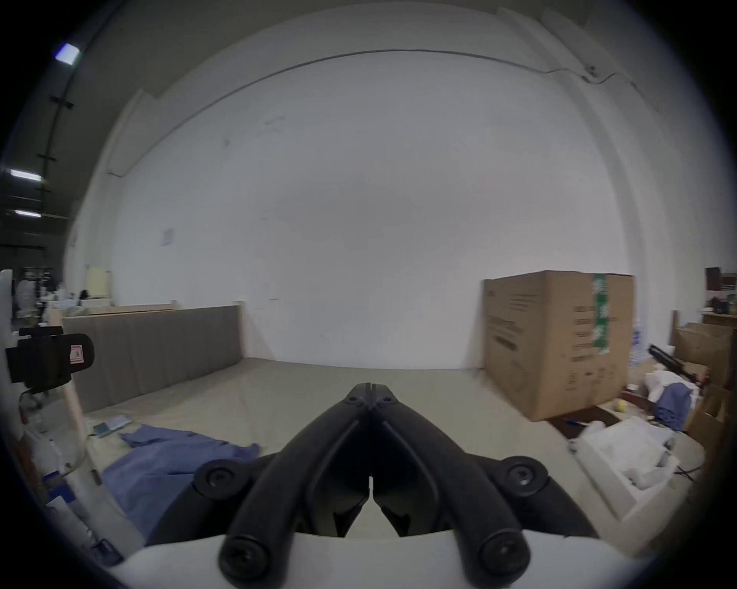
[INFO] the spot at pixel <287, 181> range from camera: 130 cm
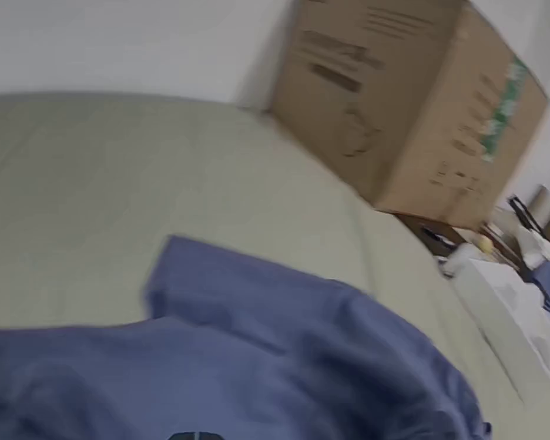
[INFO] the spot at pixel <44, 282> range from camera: 27 cm
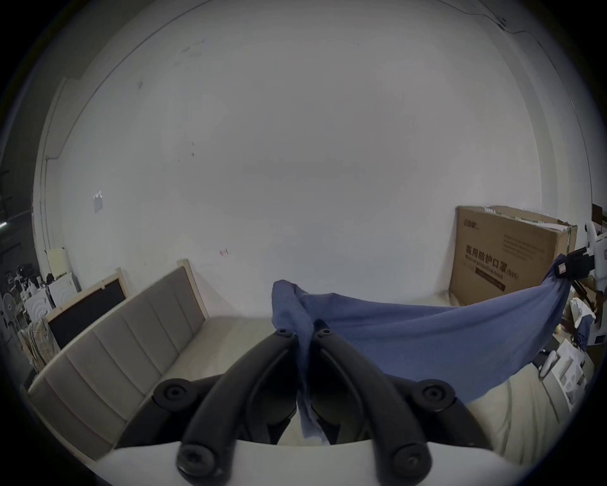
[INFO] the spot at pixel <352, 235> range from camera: 81 cm
